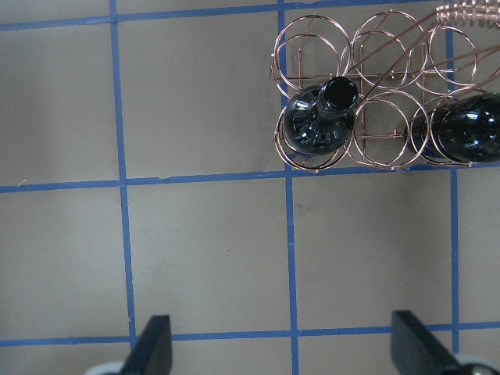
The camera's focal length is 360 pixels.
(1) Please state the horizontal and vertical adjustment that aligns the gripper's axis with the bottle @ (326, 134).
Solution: 2.3 inches to the right, 3.6 inches up
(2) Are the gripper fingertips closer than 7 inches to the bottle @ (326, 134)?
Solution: nope
